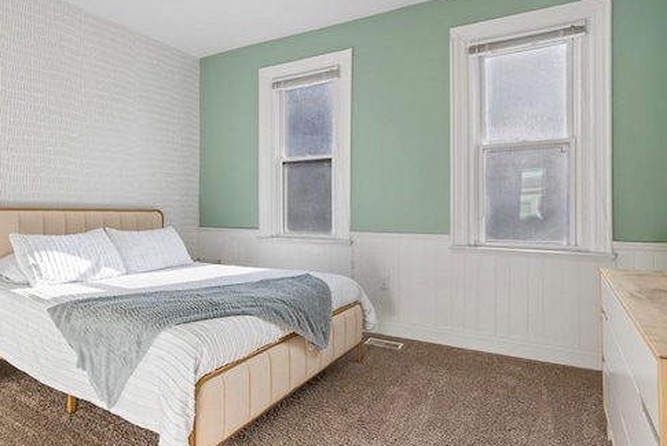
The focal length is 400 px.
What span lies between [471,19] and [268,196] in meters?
2.33

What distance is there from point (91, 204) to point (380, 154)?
252cm

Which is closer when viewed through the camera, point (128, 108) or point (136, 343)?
point (136, 343)

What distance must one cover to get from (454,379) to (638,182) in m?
1.73

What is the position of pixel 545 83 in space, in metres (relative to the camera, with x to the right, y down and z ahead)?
(1.53, -1.02, 3.01)

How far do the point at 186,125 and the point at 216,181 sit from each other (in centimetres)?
68

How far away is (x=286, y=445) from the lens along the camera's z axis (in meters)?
1.85

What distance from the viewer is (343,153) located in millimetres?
3610

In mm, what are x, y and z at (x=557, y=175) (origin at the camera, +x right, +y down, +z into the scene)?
(1595, -346, 2998)

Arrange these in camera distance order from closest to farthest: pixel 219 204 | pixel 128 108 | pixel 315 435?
pixel 315 435 < pixel 128 108 < pixel 219 204

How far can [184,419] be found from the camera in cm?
143

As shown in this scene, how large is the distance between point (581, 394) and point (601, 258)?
2.92 ft

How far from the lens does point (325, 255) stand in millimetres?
3726

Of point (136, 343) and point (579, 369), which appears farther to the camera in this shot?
point (579, 369)

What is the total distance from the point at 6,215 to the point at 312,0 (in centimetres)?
278

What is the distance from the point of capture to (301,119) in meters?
3.93

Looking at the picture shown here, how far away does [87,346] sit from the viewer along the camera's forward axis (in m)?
1.72

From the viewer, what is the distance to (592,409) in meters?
2.30

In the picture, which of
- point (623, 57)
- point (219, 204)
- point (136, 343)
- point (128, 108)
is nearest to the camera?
point (136, 343)

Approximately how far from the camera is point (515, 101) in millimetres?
3103

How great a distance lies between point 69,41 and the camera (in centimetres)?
310

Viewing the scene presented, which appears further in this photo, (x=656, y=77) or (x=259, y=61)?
(x=259, y=61)

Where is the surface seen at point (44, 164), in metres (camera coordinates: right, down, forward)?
(-2.27, -0.46, 2.98)
